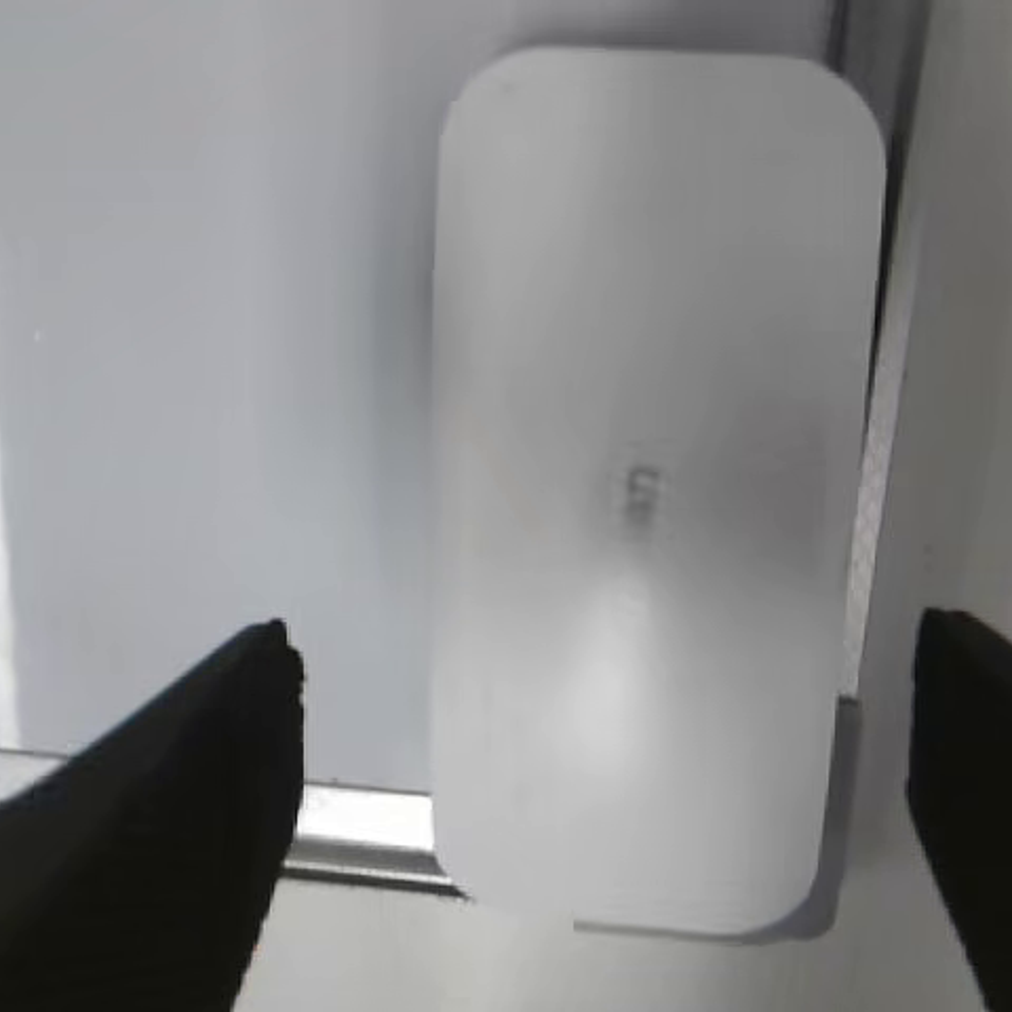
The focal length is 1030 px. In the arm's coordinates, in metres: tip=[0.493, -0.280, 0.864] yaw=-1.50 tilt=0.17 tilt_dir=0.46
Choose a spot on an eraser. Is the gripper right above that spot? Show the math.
Eraser: at (650, 485)
Going straight down, the gripper lands at: (613, 569)
Gap right in the image ≈ 0.006 m
Gap up in the image ≈ 0.014 m
Image right, in the arm's axes = (cos(yaw), sin(yaw)) = (cos(-1.50), sin(-1.50)) = (0.071, -0.997)
Image up, in the arm's axes = (-sin(yaw), cos(yaw)) = (0.997, 0.071)
Move = gap right × image right + gap up × image up = 0.006 × (0.071, -0.997) + 0.014 × (0.997, 0.071) = (0.014, -0.005) m
Goal = tip + move = (0.493, -0.280) + (0.014, -0.005) = (0.507, -0.285) m
Length of the move = √(0.014² + (-0.005)²) = 0.015 m
Lined up (within 0.02 m)? 0.015 < 0.02, so yes
